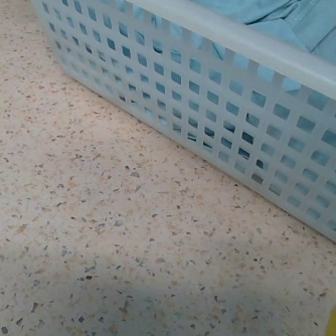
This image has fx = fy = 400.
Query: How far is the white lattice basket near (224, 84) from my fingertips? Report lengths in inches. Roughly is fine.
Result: Around 4 inches, I'd say.
